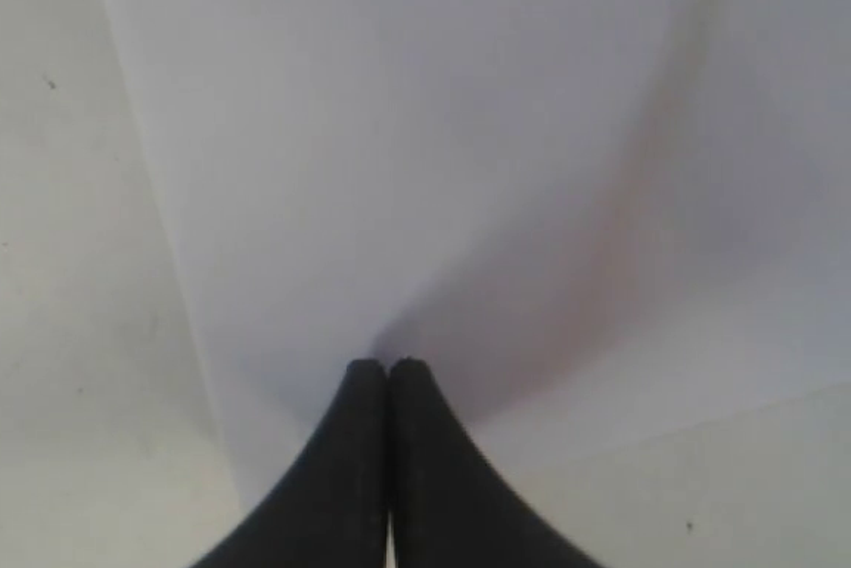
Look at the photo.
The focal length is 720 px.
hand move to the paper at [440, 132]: 0.9 cm right, 4.3 cm up, 1.8 cm forward
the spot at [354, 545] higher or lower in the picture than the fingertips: lower
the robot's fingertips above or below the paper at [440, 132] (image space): below
